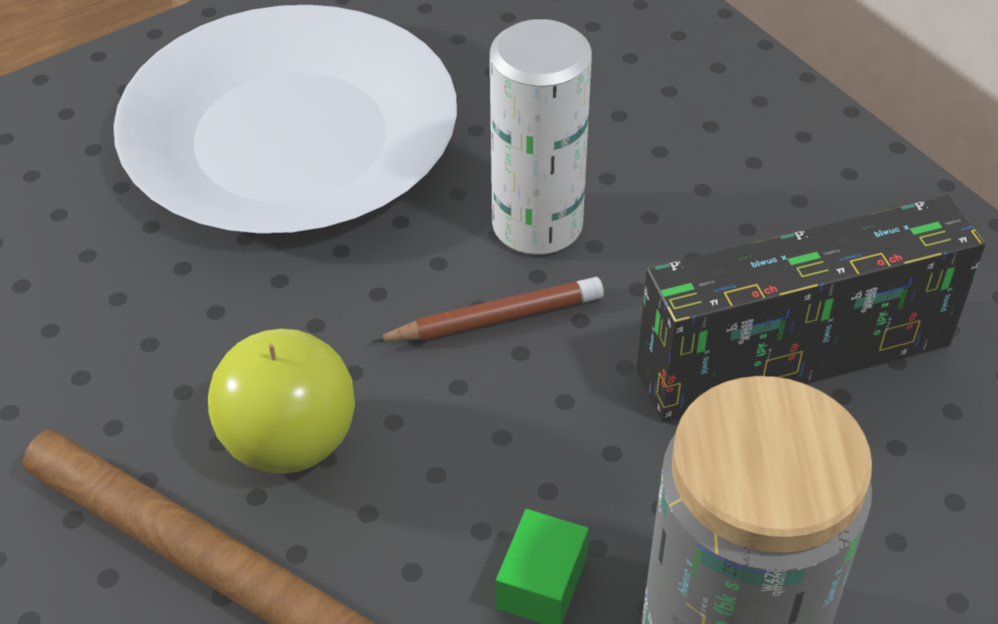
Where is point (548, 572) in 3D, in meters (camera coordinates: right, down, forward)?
(0.023, 0.121, 0.682)

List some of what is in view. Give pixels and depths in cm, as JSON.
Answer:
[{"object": "box", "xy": [807, 303], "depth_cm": 73.2}, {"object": "block", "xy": [542, 568], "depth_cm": 68.3}]

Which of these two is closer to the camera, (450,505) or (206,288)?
(450,505)

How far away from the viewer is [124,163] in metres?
0.87

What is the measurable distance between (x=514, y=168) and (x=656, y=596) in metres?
0.27

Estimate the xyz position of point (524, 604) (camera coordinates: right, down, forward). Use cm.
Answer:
(1.2, 13.7, 68.7)

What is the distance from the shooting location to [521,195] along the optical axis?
0.81 m

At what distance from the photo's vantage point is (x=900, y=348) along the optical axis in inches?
31.09

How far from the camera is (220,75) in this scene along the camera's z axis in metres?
0.94

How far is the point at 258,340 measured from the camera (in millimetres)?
726

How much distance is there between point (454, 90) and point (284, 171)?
0.380ft

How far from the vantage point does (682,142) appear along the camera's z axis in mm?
913

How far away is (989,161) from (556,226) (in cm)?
39.3

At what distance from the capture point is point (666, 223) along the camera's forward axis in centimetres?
86.7

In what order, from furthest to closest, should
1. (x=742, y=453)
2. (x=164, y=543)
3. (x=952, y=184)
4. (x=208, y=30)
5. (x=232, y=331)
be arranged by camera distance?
(x=208, y=30), (x=952, y=184), (x=232, y=331), (x=164, y=543), (x=742, y=453)

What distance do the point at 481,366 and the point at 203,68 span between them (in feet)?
0.97

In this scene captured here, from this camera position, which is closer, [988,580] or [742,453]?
[742,453]

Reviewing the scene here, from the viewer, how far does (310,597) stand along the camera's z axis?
67.6cm
